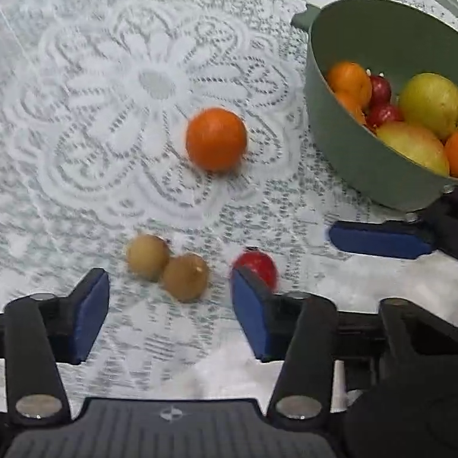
Side to side, the width of the orange at pixel (215, 138) is about 42 millimetres.
Of the two, the green bowl at pixel (394, 39) and the orange at pixel (215, 138), the farther is the green bowl.
The straight-line distance between the green bowl at pixel (394, 39) and the orange at pixel (215, 138) is 212 millimetres.
